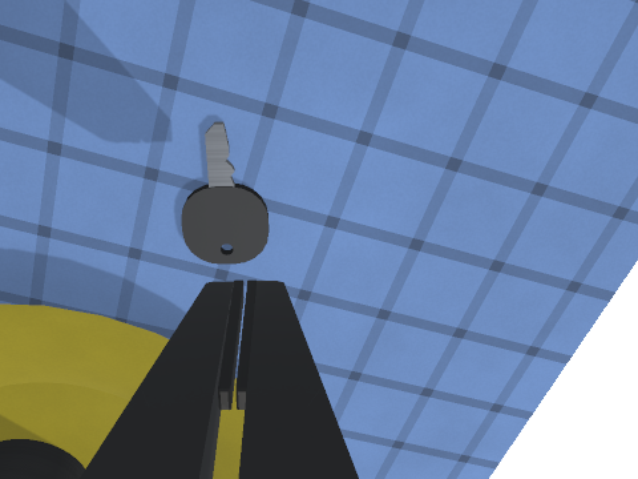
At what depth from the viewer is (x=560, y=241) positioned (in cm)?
19.2

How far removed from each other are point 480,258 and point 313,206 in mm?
57

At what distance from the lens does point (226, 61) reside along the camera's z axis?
158 mm

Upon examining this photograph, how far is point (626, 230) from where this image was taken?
192mm

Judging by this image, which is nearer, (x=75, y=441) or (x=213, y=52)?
(x=213, y=52)

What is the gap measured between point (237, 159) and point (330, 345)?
0.247 feet

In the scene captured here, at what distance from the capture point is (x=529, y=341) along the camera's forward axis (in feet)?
0.693

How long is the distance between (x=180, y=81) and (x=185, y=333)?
74mm

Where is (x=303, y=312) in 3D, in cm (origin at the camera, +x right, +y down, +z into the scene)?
(-0.5, 2.4, 19.9)

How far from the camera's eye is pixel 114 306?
0.193m

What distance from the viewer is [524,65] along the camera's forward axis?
16.4 centimetres

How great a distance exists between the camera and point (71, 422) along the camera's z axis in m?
0.211

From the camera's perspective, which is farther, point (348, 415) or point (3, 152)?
point (348, 415)

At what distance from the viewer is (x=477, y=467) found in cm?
24.1

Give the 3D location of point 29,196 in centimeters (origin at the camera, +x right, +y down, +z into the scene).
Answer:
(-8.7, -1.3, 17.2)

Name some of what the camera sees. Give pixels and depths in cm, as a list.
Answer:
- key (223, 210): 17.5 cm

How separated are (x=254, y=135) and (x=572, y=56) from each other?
3.50 inches
